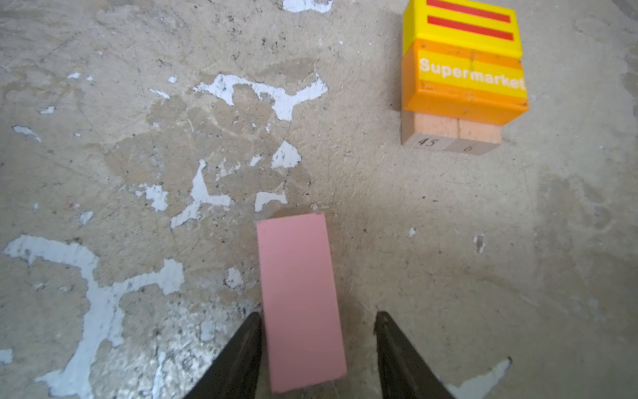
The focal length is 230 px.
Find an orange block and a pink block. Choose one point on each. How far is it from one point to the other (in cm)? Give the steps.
Orange block: at (457, 82), depth ≈ 10.4 cm
Pink block: at (304, 338), depth ≈ 8.6 cm
Offset in the image plane ≈ 12.2 cm
Depth offset = 10.4 − 8.6 = 1.8 cm
Total distance = √(offset in the image plane² + depth offset²) = √(12.2² + 1.8²) = 12.3 cm
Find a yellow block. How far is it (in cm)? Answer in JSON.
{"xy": [466, 24], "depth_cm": 11.2}
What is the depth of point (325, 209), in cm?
11.3
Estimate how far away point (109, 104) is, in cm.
11.1
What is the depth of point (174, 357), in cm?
9.2
